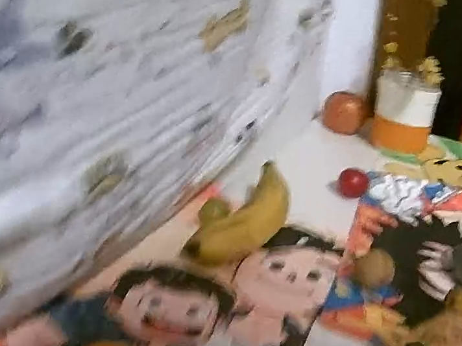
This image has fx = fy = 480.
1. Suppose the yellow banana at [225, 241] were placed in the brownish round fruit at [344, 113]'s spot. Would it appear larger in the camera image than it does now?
No.
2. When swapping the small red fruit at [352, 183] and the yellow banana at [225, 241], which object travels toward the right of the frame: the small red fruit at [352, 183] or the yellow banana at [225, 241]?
The yellow banana.
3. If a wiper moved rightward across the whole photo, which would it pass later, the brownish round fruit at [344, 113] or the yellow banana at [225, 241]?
The brownish round fruit.
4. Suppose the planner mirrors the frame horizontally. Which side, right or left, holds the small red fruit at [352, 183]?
Left.
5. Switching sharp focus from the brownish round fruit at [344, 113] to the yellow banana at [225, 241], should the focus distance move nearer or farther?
Nearer.
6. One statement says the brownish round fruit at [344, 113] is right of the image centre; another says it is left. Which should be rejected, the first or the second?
The second.
